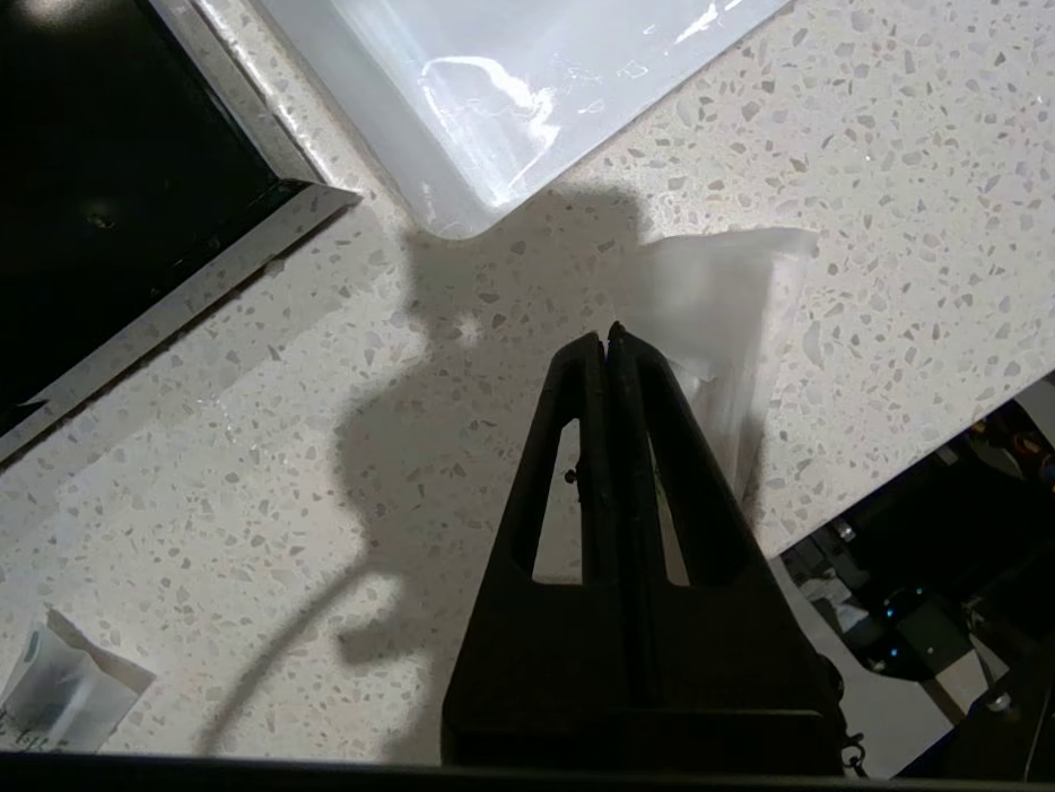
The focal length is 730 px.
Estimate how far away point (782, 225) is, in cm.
20.3
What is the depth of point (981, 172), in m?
0.199
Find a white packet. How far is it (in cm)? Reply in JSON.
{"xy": [75, 686], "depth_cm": 21.4}
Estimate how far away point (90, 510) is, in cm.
22.1
